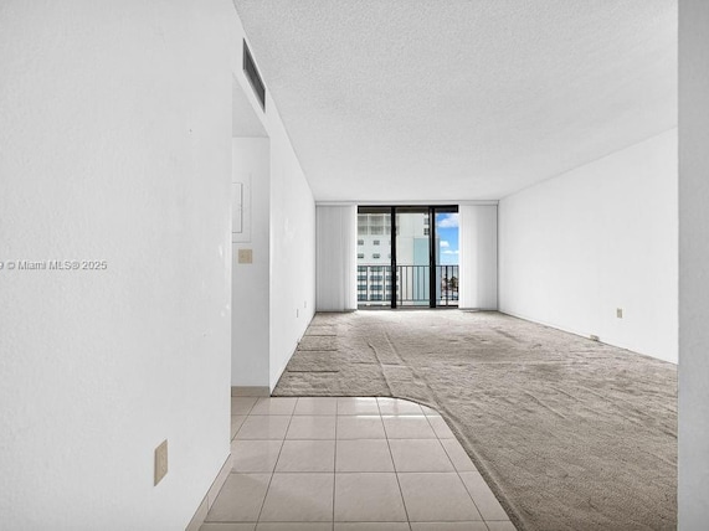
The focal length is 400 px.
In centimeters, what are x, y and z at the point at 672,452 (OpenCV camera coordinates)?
(176, 104, 226)

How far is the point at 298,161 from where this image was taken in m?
5.48

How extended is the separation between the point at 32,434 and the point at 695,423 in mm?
1704

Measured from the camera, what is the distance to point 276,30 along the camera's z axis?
2430 mm

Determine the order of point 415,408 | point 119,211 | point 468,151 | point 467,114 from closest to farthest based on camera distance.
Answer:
point 119,211
point 415,408
point 467,114
point 468,151

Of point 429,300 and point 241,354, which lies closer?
point 241,354

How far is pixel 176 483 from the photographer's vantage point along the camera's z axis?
1.37 meters

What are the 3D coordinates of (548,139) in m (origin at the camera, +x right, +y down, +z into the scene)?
(2.27, -1.48, 4.73)

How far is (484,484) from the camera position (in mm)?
1935

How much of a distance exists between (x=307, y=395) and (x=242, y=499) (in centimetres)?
145

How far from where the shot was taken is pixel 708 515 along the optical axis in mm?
1143

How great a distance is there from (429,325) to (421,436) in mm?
4589

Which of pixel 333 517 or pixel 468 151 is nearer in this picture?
pixel 333 517

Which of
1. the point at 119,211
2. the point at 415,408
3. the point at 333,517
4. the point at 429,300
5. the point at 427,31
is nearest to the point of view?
the point at 119,211

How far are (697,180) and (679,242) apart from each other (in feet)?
0.65

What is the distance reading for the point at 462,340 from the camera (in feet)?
18.3

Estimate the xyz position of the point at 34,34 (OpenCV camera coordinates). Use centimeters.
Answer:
(-63, -45, 76)

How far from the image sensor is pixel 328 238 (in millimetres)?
8969

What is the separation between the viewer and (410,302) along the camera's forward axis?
1061 cm

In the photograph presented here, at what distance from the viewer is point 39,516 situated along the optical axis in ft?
2.47

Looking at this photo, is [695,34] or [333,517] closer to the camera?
[695,34]

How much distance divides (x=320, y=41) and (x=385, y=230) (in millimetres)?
7426

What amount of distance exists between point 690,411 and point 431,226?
8.19 meters
